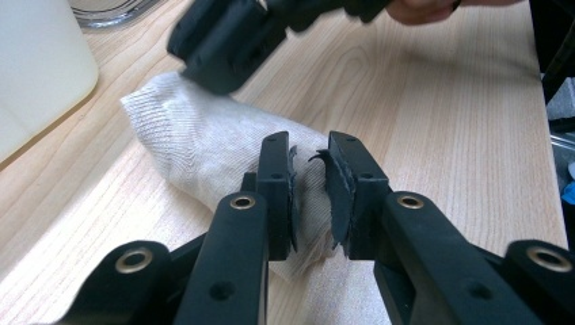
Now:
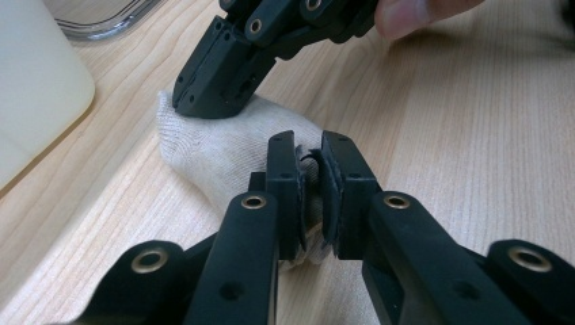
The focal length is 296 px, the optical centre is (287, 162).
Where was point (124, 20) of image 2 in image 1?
[128, 12]
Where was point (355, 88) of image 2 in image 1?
[352, 95]
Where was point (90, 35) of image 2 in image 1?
[91, 23]
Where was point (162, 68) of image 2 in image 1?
[166, 61]
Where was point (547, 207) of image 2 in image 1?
[516, 210]
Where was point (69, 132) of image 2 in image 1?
[70, 114]
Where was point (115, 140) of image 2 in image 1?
[119, 125]
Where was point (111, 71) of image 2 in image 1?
[114, 59]
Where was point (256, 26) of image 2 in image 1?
moved
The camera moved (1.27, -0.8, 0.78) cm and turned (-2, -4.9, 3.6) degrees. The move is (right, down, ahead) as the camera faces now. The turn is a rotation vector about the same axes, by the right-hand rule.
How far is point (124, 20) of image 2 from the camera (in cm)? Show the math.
In image 1: (128, 12)
Lens distortion: small
Corrected for the turn = (128, 12) rotated by (2, 4.9, -3.6) degrees = (148, 15)
Disparity in x = 148 - 124 = 24 px
Pixels from centre = 148 - 287 = -139 px
Depth = (focal length * move right - pixels from centre * move ahead) / disparity = (296 * 1.27 - (-139) * 0.78) / 24 = (375.92 - (-108.42)) / 24 = 484.34 / 24 = 20.2 cm
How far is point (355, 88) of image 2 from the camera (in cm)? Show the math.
In image 1: (352, 95)
Lens distortion: small
Corrected for the turn = (352, 95) rotated by (2, 4.9, -3.6) degrees = (375, 78)
Disparity in x = 375 - 355 = 20 px
Pixels from centre = 375 - 287 = 88 px
Depth = (focal length * move right - pixels from centre * move ahead) / disparity = (296 * 1.27 - 88 * 0.78) / 20 = (375.92 - 68.64) / 20 = 307.28 / 20 = 15.4 cm
